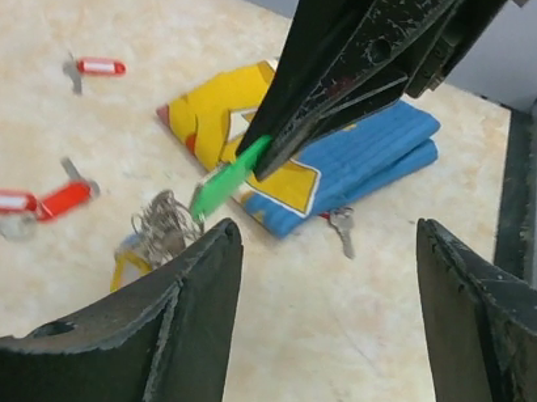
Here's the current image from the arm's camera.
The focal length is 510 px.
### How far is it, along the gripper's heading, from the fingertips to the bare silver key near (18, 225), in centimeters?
13.2 centimeters

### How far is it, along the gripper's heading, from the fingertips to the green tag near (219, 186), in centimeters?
3.9 centimeters

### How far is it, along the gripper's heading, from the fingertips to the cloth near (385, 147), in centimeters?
26.8 centimeters

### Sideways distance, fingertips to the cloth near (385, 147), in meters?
right by 0.056 meters

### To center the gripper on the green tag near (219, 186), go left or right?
left

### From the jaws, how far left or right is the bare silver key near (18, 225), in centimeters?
left by 23.8 centimeters

